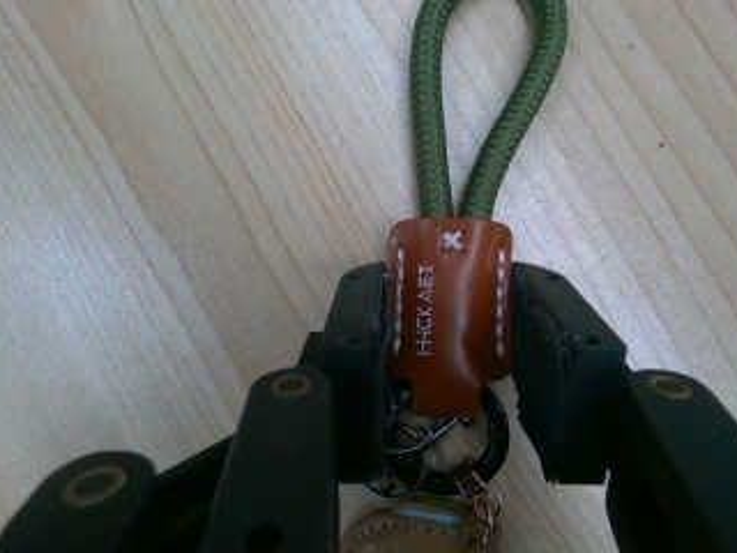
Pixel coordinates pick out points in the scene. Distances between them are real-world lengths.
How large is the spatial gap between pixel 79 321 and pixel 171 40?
0.223 feet

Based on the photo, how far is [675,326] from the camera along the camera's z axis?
4.21 inches

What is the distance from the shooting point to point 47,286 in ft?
0.387

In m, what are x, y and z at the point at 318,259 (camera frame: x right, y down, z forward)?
(-0.011, -0.004, 0.114)

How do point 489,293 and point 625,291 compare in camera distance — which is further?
point 625,291

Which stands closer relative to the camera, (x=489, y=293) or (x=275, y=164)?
(x=489, y=293)

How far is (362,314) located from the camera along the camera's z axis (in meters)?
0.077

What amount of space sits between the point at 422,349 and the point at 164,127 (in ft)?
0.264

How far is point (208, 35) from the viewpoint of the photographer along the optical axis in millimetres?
119

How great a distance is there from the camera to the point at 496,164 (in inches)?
3.59

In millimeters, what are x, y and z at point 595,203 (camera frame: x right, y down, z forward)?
(52, -17, 110)

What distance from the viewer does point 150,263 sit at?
117 mm

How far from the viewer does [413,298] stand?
0.281 ft

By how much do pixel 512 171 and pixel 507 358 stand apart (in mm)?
48

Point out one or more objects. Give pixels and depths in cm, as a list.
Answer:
- keychain (450, 312): 8.3 cm

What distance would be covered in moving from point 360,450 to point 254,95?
0.275 feet

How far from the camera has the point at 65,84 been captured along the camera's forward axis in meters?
0.121
